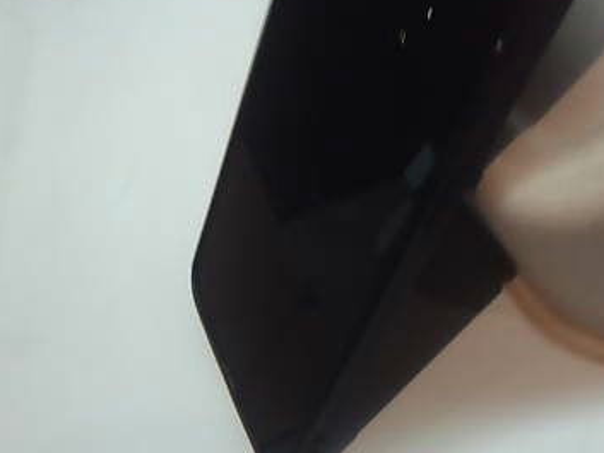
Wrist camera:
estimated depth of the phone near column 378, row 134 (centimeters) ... 15.6
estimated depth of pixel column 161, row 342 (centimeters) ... 27.2
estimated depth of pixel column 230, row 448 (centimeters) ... 23.6
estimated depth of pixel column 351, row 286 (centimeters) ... 16.5
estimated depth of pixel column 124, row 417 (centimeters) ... 27.4
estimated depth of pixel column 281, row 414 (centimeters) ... 19.2
